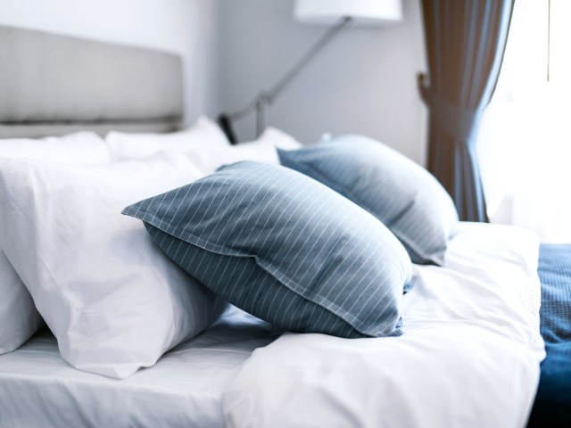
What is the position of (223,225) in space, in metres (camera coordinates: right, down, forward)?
(-0.11, 0.02, 1.16)

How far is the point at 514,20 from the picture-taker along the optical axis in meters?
2.64

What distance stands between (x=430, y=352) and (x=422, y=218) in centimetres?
77

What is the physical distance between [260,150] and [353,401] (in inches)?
47.1

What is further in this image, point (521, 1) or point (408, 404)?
point (521, 1)

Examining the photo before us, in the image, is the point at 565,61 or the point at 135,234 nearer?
the point at 135,234

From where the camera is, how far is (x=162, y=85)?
92.5 inches

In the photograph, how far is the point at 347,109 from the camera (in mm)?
3158

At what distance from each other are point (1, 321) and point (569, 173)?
7.08ft

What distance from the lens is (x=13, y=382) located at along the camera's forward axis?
3.57 feet

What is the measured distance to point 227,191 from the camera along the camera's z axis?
118 cm

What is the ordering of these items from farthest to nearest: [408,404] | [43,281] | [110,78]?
[110,78] > [43,281] > [408,404]

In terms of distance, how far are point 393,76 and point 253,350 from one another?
2.17 meters

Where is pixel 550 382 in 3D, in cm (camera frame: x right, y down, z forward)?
(40, 25, 99)

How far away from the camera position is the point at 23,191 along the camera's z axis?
116 cm

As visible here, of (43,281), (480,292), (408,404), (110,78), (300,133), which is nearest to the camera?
(408,404)

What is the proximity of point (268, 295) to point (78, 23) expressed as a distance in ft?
4.20

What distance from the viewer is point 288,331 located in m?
1.18

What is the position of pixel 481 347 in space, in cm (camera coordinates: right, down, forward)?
(30, 20, 100)

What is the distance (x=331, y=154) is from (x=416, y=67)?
4.69 ft

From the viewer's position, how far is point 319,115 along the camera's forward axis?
10.5ft

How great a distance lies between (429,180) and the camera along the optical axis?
1895 millimetres

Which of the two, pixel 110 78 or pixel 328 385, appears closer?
pixel 328 385
